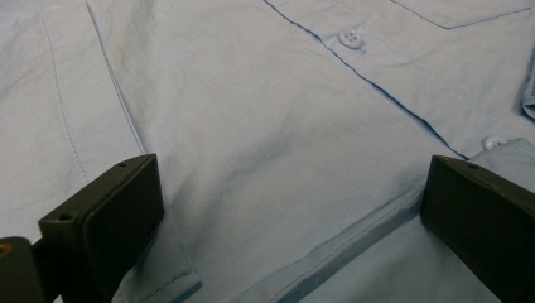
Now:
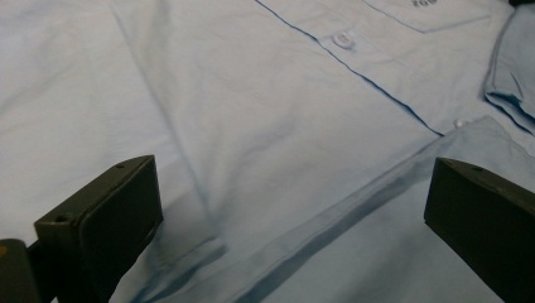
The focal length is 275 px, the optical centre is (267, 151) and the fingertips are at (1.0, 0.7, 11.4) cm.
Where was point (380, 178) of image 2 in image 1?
[381, 209]
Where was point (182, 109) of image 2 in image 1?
[158, 122]
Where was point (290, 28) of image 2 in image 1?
[290, 24]
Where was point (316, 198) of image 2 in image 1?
[307, 234]
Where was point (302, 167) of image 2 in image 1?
[293, 195]
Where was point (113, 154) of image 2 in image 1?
[75, 174]
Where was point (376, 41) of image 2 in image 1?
[390, 39]
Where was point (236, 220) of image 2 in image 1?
[213, 260]
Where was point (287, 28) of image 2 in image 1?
[286, 24]
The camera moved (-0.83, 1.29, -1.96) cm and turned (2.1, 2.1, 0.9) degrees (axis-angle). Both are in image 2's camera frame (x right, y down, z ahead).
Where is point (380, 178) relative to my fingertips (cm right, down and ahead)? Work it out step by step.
In image 1: (381, 209)
Lens distortion: small
With the camera's turn undone = (381, 209) rotated by (-2.1, -2.1, -0.9) degrees = (371, 217)
Disparity in y = 217 − 178 = 39 px
Pixels from centre = 217 − 151 = 66 px
Depth = (focal length × move down − pixels from centre × move ahead) / disparity = (275 × 1.29 − 66 × (-1.96)) / 39 = (354.75 − (-129.36)) / 39 = 484.11 / 39 = 12.4 cm
Right of the camera = (x − centre x) × depth / focal length = (380 − 267) × 12.4 / 275 = 5.1 cm
Down from the camera = (y − centre y) × depth / focal length = (178 − 151) × 12.4 / 275 = 1.2 cm
From the fingertips = (right, down, depth) − fingertips = (5.1, 1.2, 12.4) − (1.0, 0.7, 11.4) = (4.1, 0.5, 1.0) cm
Between the fingers? maybe
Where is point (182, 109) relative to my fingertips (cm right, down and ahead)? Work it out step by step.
In image 1: (158, 122)
Lens distortion: small
With the camera's turn undone = (158, 122) rotated by (-2.1, -2.1, -0.9) degrees = (146, 134)
Disparity in x = 146 − 182 = -36 px
Pixels from centre = 146 − 267 = -121 px
Depth = (focal length × move right − pixels from centre × move ahead) / disparity = (275 × (-0.83) − (-121) × (-1.96)) / (-36) = (-228.25 − 237.16) / (-36) = -465.41 / (-36) = 12.9 cm
Right of the camera = (x − centre x) × depth / focal length = (182 − 267) × 12.9 / 275 = -4.0 cm
Down from the camera = (y − centre y) × depth / focal length = (109 − 151) × 12.9 / 275 = -2.0 cm
From the fingertips = (right, down, depth) − fingertips = (-4.0, -2.0, 12.9) − (1.0, 0.7, 11.4) = (-5.0, -2.7, 1.5) cm
Between the fingers? no
